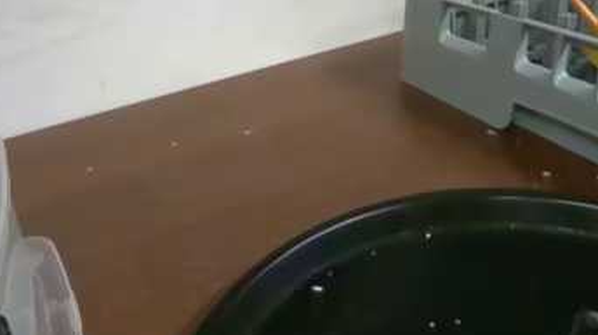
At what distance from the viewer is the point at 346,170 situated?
0.481 meters

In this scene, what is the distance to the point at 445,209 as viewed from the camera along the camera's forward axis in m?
0.393

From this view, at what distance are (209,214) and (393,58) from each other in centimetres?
35.8

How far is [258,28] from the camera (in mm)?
671

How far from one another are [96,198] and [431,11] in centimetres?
36.4

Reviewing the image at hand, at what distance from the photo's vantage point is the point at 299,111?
58.4 centimetres

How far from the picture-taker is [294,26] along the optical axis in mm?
694

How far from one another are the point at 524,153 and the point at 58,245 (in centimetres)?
38.2

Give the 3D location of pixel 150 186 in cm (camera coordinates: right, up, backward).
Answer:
(-12.7, -1.6, -48.3)

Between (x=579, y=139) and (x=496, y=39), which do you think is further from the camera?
(x=496, y=39)

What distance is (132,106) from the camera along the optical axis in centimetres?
62.9

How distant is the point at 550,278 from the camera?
0.345m

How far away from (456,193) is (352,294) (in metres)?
0.111

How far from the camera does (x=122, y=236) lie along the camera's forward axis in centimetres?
42.6

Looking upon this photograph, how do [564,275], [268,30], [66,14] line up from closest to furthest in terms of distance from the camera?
[564,275], [66,14], [268,30]

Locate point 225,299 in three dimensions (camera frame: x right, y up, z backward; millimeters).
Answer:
(-43, -76, -327)

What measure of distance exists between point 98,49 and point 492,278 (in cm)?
45.3

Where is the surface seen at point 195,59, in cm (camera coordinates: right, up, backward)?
(-12.0, 12.5, -64.8)

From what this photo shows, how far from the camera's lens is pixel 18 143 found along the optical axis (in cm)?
57.3

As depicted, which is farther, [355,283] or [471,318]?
[355,283]

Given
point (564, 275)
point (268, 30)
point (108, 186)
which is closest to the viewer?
point (564, 275)

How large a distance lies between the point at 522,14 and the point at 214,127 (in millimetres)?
364

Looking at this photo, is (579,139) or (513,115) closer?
(579,139)
